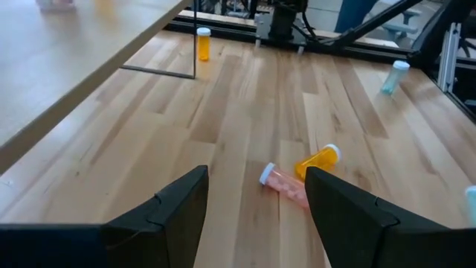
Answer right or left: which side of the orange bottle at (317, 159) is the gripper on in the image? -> Left
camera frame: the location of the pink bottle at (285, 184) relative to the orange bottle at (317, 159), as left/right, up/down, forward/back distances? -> Left: 49 millimetres; down: 26 millimetres; back: 36 millimetres
